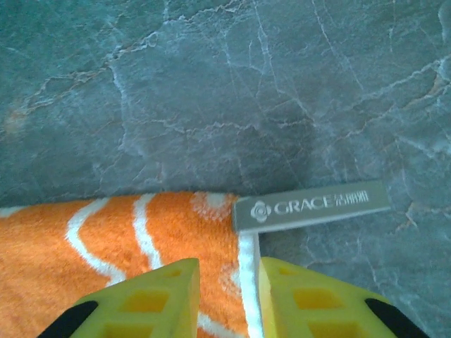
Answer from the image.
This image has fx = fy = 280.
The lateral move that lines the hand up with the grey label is 3.6 centimeters right.
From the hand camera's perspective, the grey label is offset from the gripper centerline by 0.7 centimeters up.
